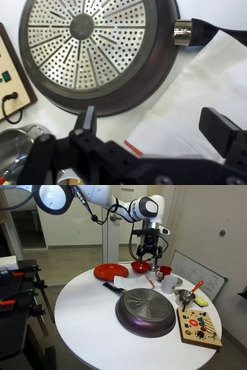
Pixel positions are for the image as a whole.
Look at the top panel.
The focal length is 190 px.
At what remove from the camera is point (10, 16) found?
40.9 centimetres

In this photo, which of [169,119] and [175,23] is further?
[169,119]

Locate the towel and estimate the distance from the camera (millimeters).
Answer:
(209, 89), 335 millimeters

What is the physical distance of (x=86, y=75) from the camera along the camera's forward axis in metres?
0.306

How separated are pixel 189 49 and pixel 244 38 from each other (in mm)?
81

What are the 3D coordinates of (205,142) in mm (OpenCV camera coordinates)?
(141, 86, 335)

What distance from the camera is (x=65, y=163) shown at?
11.0 cm

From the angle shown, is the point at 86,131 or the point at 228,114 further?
the point at 228,114

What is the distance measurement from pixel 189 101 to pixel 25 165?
11.99 inches

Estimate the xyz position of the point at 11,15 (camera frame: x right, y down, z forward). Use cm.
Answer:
(-25.0, -17.2, 40.8)

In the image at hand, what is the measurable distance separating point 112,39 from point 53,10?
122 millimetres

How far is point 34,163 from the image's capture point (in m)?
0.086

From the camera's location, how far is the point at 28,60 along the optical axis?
0.334 meters

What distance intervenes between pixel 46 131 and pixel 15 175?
0.096 meters

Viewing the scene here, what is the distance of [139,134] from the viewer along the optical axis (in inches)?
14.07

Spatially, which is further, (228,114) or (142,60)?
(228,114)

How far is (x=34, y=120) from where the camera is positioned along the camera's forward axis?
1.298 feet

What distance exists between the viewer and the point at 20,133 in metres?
0.346
